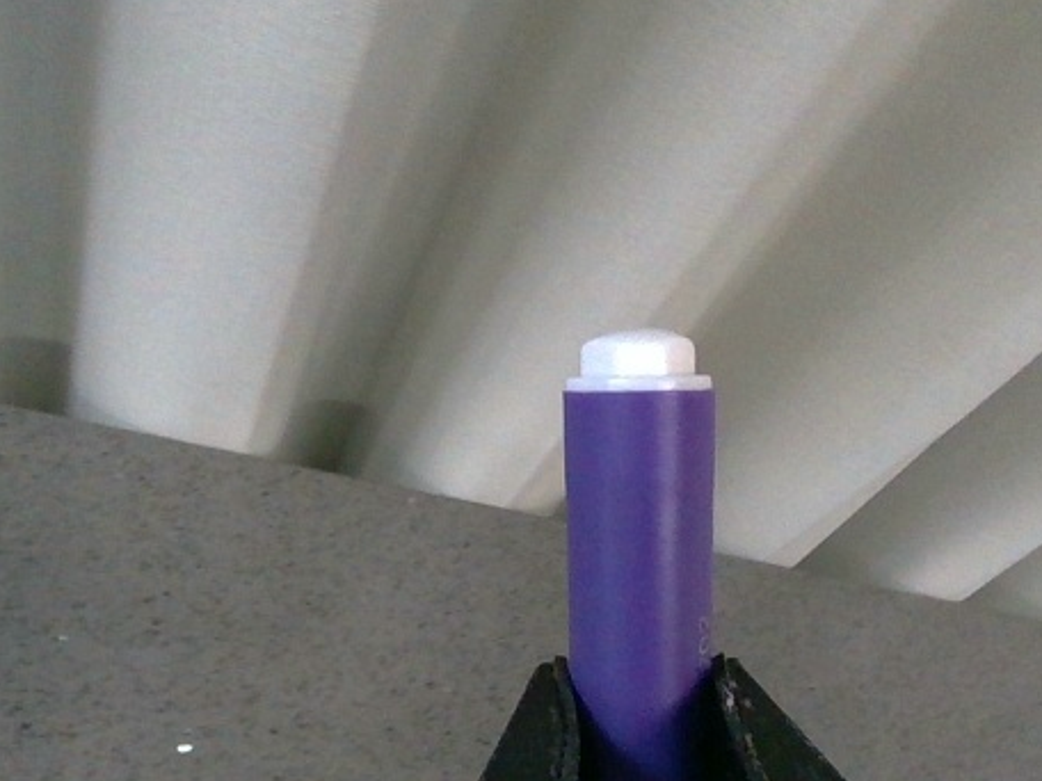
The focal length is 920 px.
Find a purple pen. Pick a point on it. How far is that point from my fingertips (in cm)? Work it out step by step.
Where the fingertips would meet: at (623, 696), depth ≈ 10.2 cm
Purple pen: at (638, 400), depth ≈ 8.5 cm
Forward = object depth - fingertip depth = 8.5 - 10.2 = -1.7 cm
Right of the fingertips ≈ 0.0 cm
Down from the fingertips ≈ -3.1 cm
Straight-line distance = √(forward² + right² + down²) = √((-1.7)² + 0.0² + (-3.1)²) = 3.5 cm
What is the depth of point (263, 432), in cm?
40.4
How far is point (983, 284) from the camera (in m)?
0.38
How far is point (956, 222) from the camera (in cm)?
36.3
